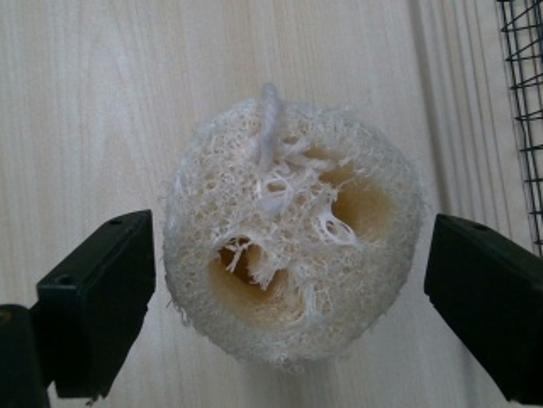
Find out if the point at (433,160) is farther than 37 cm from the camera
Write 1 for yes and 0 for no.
0
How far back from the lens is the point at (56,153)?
15.6 cm
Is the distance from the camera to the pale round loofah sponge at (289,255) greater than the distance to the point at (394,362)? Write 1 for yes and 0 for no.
0
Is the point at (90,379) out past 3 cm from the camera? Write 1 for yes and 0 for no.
1
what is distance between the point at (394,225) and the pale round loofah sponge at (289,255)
2.5 cm
